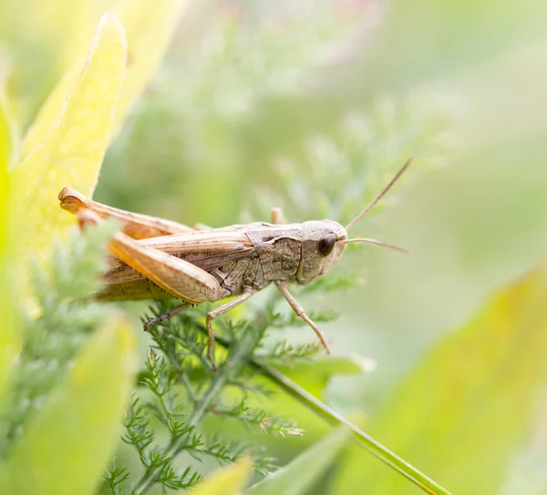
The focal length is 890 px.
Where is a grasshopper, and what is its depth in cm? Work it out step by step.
Position in the image: (217, 258)
Edges: (108, 258), (403, 250)
Span in the image = sqrt((403 - 108)**2 + (258 - 250)**2) = 295 px
Actual span ~ 2.1 cm
Distance from the camera = focal length * actual span / span in the image = 890 * 2.1 / 295 = 6.3 cm
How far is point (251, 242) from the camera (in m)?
0.065
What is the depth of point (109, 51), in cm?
4.6
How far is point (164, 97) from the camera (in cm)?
7.2
